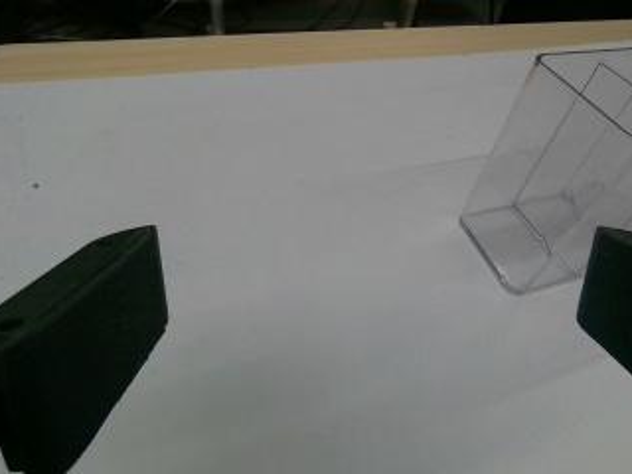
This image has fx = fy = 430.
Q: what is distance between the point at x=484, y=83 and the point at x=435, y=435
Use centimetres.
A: They're about 30.0 centimetres apart.
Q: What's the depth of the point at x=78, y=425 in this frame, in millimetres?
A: 67 millimetres or so.
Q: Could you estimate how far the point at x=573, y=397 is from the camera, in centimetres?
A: That's 18.7 centimetres.
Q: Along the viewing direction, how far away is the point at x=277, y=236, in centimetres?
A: 23.5 centimetres, roughly.
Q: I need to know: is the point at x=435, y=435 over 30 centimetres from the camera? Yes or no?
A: No.
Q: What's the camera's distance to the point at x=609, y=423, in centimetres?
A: That's 18.0 centimetres.
